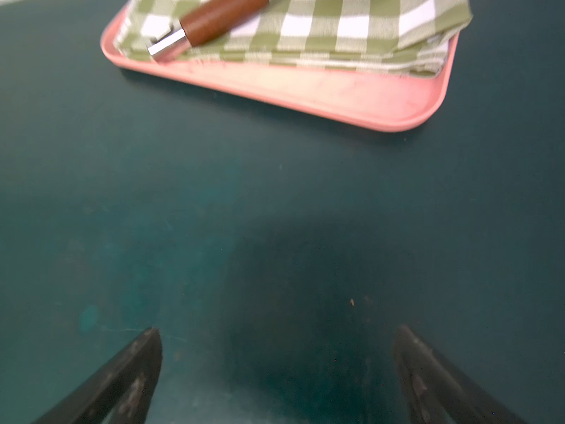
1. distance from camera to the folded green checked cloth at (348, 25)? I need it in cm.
Roughly 21 centimetres.
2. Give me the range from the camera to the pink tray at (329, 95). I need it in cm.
Roughly 19 centimetres.
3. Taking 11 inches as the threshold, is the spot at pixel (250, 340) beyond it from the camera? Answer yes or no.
No.
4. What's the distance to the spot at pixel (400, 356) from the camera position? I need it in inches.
Roughly 4 inches.
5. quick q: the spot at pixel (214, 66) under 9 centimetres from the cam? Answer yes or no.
No.
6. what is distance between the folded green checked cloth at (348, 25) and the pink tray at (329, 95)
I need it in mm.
Roughly 74 millimetres.
